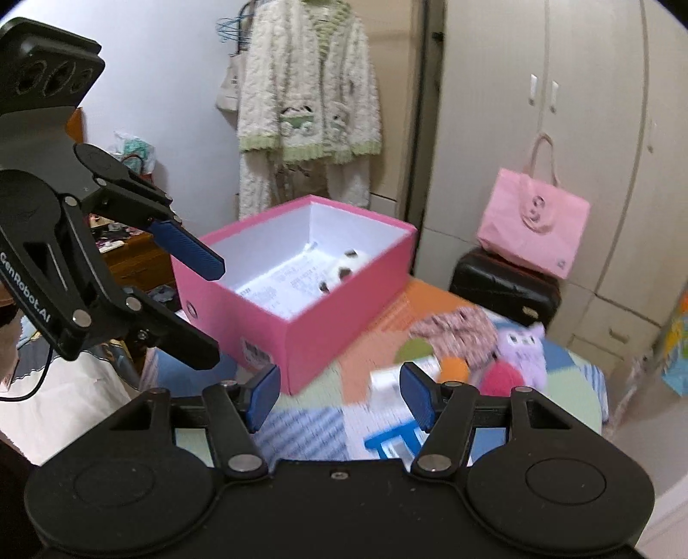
> Distance, pixel x=361, y=186 to pixel x=596, y=394?
A) 31 centimetres
B) 16 centimetres
C) 61 centimetres
D) 121 centimetres
D)
> What's the distance from my viewpoint to pixel x=361, y=186?
A) 134 centimetres
B) 71 centimetres
A)
> Which has more distance from the camera: pixel x=223, y=103 or pixel x=261, y=157?
A) pixel x=223, y=103
B) pixel x=261, y=157
A)
> Pixel x=596, y=394 is how far from the camera?
A) 34 centimetres
B) 52 centimetres
A)
> Looking at this photo, what's the depth of pixel x=488, y=96?
A) 50 centimetres
B) 81 centimetres
B)
> Find the distance between pixel x=167, y=290 and pixel x=261, y=157.
A) 85 centimetres
B) 42 centimetres
C) 60 centimetres
D) 29 centimetres
C)
> What's the camera depth reading for pixel x=294, y=428?
A) 20 centimetres
B) 31 centimetres
B)
> Tell me how far into the scene pixel x=167, y=290 sits, measured from the camera.
A) 50 centimetres
B) 236 centimetres
C) 109 centimetres
C)
